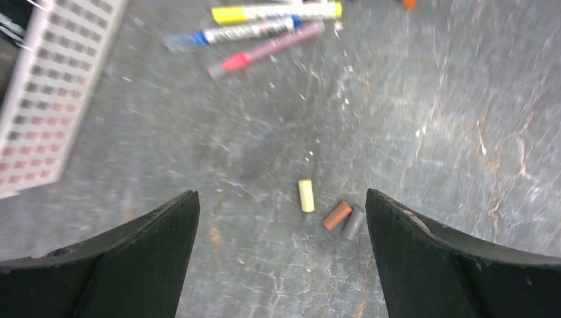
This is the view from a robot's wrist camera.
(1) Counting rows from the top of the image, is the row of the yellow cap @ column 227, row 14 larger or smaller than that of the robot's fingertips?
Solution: Smaller.
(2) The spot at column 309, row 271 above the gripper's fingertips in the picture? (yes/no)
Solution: No.
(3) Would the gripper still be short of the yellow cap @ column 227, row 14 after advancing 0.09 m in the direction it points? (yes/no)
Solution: Yes.
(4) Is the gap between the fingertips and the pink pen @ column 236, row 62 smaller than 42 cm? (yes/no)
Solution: Yes.
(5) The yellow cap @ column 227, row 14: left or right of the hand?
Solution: Left.
